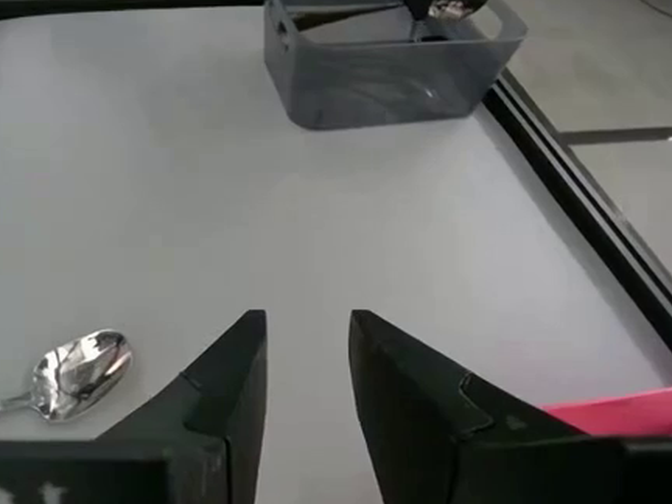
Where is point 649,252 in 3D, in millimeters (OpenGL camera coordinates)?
(226, 0, -396)

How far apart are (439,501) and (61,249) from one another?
305mm

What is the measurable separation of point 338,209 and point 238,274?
0.095 m

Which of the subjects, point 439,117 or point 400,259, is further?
point 439,117

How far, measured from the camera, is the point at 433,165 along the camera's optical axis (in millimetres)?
425

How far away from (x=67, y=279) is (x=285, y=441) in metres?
0.164

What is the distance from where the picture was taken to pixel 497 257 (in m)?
0.379

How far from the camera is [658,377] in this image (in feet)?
1.136

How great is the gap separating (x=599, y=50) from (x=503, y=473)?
2774 millimetres

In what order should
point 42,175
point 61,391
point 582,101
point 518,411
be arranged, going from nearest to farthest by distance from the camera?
point 518,411
point 61,391
point 42,175
point 582,101

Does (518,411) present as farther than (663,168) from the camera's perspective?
No

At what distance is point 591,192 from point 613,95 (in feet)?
6.842

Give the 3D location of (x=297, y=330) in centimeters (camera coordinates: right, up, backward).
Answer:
(-2.4, -4.8, -30.9)

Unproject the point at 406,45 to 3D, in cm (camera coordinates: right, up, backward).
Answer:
(5.1, 15.3, -38.0)

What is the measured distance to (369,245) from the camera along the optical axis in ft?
1.183

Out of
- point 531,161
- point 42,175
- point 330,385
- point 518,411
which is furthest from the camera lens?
point 531,161

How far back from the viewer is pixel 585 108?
6.904 feet

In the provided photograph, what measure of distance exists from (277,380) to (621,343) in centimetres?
23.1

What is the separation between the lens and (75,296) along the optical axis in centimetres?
28.8

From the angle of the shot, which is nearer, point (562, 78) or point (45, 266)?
point (45, 266)

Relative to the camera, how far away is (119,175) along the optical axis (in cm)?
35.0

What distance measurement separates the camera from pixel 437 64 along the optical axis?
40.5cm

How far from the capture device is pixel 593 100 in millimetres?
2145
